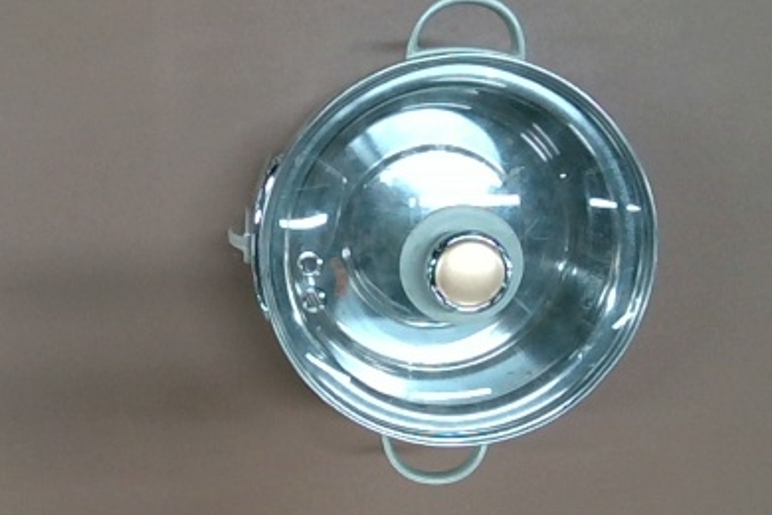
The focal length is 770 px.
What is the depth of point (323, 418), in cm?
62.2
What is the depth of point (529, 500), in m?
0.625
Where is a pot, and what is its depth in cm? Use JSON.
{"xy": [446, 240], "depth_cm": 41.9}
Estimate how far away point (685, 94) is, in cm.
56.5
